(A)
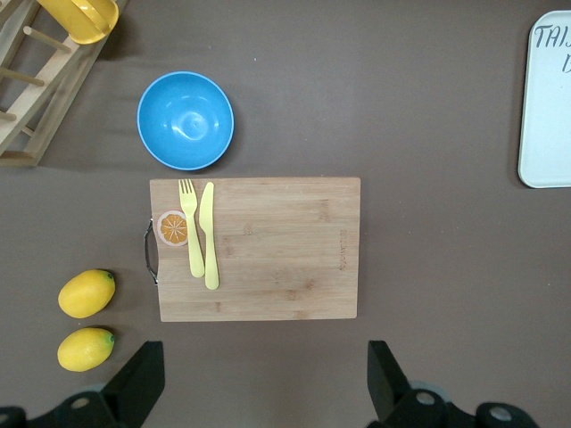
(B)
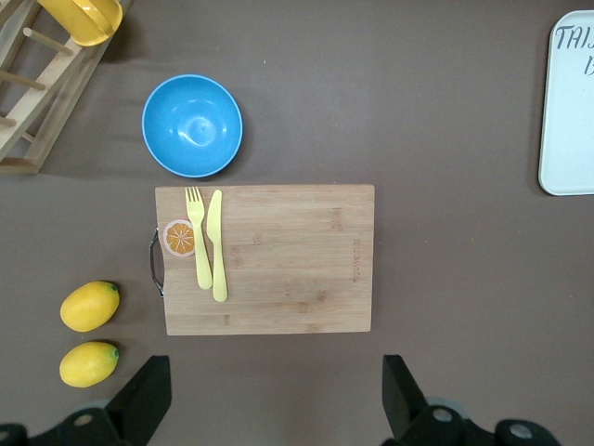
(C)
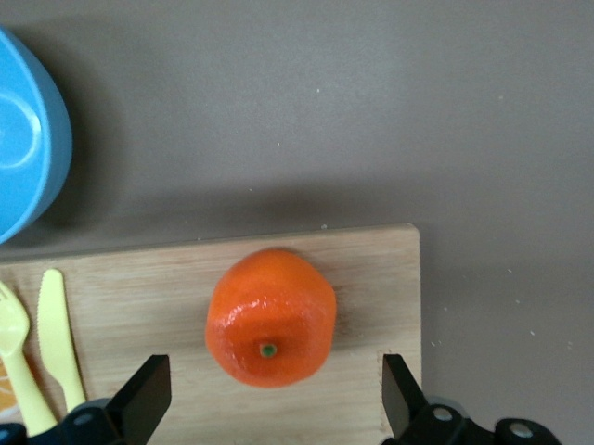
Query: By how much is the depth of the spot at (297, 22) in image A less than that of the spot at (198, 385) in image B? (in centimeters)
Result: 9.1
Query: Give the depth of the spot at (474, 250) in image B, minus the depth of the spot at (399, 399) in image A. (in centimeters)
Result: 46.7
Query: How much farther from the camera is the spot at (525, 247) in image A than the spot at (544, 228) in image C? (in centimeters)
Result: 34.0
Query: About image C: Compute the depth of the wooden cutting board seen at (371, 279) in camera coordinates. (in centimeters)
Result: 23.4
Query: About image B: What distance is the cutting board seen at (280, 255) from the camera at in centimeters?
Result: 55.7
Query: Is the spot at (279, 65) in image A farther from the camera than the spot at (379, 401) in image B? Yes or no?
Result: No.
